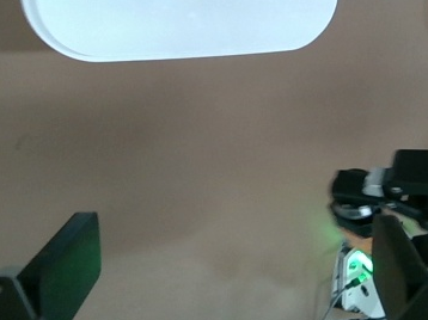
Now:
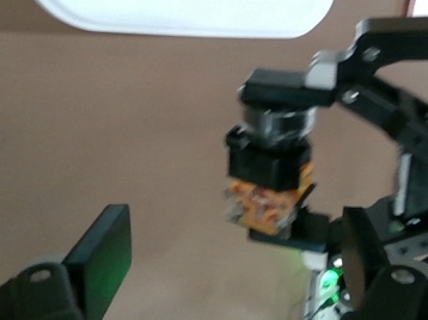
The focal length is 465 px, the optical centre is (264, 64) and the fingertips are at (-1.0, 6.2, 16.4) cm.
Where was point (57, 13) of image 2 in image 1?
[61, 51]
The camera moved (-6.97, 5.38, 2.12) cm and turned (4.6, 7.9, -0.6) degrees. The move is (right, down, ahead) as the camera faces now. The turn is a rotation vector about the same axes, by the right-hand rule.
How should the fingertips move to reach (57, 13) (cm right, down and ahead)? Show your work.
Match in image 1: (61, 51)
Lens distortion: small
With the camera's turn undone = (61, 51) rotated by (-4.6, -7.9, 0.6) degrees = (-21, 86)
Disparity in x = -21 - 57 = -78 px
Pixels from centre = -21 - 264 = -285 px
Depth = (focal length * move right - pixels from centre * move ahead) / disparity = (465 * (-6.97) - (-285) * 2.12) / (-78) = (-3241.05 - (-604.2)) / (-78) = -2636.85 / (-78) = 33.8 cm
Right of the camera = (x - centre x) * depth / focal length = (57 - 264) * 33.8 / 465 = -15.0 cm
Down from the camera = (y - centre y) * depth / focal length = (13 - 64) * 33.8 / 465 = -3.7 cm
Offset = (right, down, depth) - fingertips = (-15.0, -3.7, 33.8) - (-1.0, 6.2, 16.4) = (-14.0, -9.9, 17.4) cm
Between the fingers? no
